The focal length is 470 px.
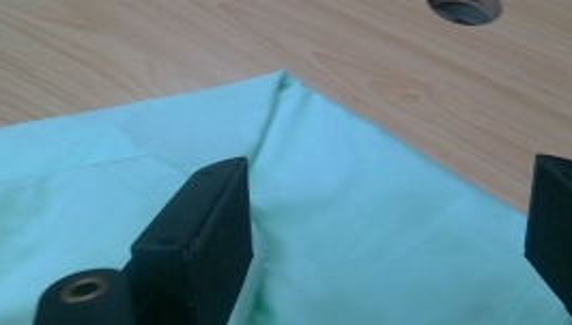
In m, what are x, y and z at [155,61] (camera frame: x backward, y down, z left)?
(-0.270, -0.056, 0.071)

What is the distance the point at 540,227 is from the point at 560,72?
0.672 ft

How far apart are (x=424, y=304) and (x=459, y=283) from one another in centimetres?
1.7

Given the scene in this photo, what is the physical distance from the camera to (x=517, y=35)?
0.888ft

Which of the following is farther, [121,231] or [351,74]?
[351,74]

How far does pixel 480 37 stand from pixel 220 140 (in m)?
0.168

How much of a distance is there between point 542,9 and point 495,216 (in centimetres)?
16.8

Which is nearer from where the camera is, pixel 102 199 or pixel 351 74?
pixel 102 199

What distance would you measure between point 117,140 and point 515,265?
0.190m

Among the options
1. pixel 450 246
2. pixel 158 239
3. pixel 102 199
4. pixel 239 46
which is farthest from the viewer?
pixel 239 46

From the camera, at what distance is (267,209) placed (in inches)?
8.16

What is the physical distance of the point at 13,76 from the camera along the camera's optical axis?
10.53 inches

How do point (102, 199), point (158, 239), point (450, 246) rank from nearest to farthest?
point (158, 239), point (450, 246), point (102, 199)

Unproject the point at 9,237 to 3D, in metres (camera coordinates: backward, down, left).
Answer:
(-0.208, 0.031, 0.113)

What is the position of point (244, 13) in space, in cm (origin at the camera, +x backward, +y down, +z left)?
(-29.1, -9.1, 2.5)

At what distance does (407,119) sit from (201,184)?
0.167m

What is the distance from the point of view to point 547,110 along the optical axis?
0.770ft

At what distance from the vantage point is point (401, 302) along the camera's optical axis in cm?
18.0

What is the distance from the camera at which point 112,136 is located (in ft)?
0.777

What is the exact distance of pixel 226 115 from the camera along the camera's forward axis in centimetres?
24.0

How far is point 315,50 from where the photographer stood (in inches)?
10.61

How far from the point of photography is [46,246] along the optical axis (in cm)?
20.5
